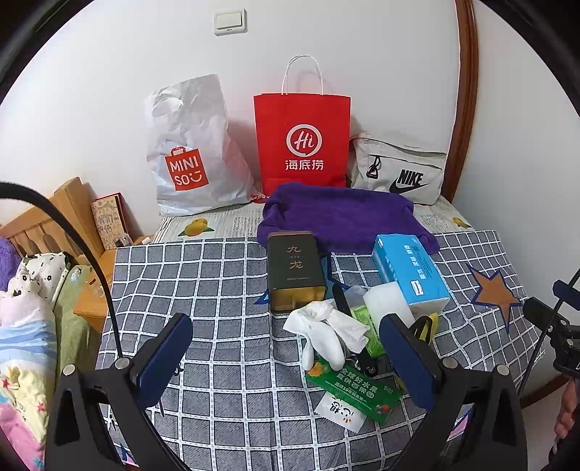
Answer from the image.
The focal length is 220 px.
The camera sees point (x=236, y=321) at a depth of 31.5 centimeters.
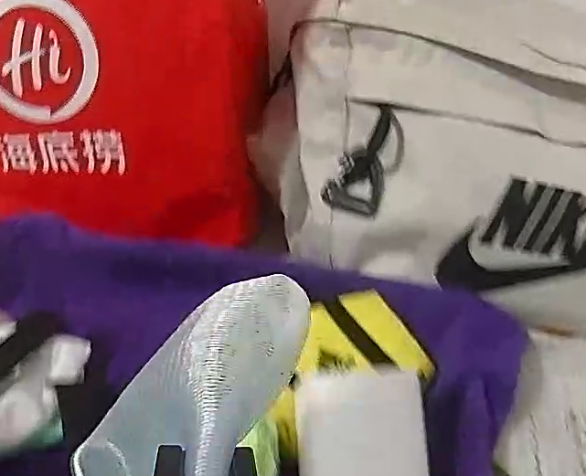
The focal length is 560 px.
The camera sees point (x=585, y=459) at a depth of 26.6 centimeters.
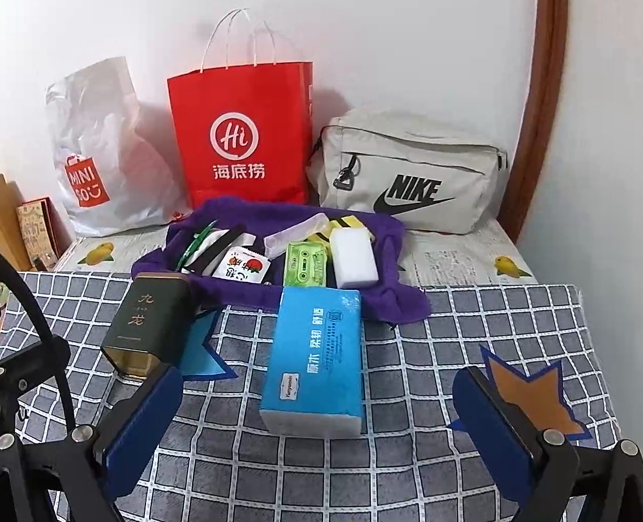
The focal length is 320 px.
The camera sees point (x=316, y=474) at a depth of 24.2 centimeters.
